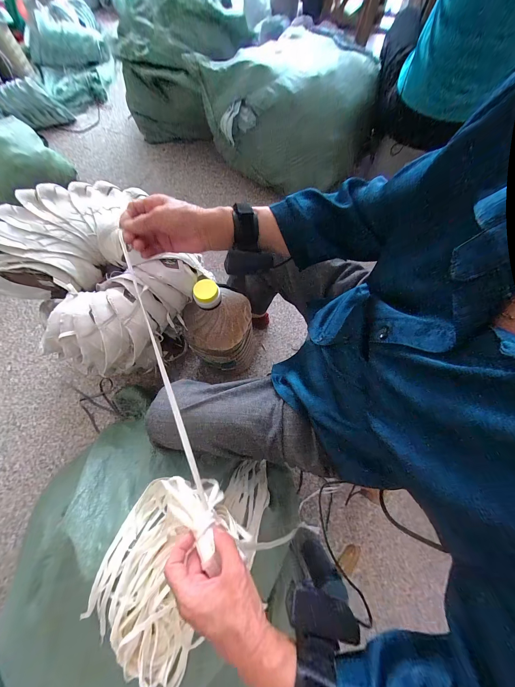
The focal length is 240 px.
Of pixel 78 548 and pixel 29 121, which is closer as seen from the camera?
pixel 78 548

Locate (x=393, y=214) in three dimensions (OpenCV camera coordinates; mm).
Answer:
(178, -170, 320)

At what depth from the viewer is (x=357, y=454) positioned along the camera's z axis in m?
0.382

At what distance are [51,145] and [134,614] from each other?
1.881 metres

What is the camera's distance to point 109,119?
1.360m

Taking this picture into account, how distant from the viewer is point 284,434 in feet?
1.422

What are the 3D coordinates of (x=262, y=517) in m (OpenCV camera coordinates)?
(0.009, 0.328, 0.458)

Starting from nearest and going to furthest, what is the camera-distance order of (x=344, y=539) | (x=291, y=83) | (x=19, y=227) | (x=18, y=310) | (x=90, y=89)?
(x=19, y=227) < (x=344, y=539) < (x=291, y=83) < (x=18, y=310) < (x=90, y=89)

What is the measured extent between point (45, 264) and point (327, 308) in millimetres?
606

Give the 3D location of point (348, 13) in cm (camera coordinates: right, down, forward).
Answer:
(52.1, -189.1, 139.3)

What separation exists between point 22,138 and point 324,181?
1216 millimetres

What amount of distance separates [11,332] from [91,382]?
0.394 meters

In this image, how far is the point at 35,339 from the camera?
0.924m

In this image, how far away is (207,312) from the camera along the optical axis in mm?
590

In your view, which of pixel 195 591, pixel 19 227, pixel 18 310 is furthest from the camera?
pixel 18 310

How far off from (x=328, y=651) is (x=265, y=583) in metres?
0.246

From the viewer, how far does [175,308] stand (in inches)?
22.52

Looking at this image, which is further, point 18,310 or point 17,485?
point 18,310

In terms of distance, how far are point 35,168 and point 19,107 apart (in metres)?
0.613

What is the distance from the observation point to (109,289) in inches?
20.93

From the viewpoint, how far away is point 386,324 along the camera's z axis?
0.914 feet

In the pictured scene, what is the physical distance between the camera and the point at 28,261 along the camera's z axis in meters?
0.515

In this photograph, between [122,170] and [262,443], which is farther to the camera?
[122,170]
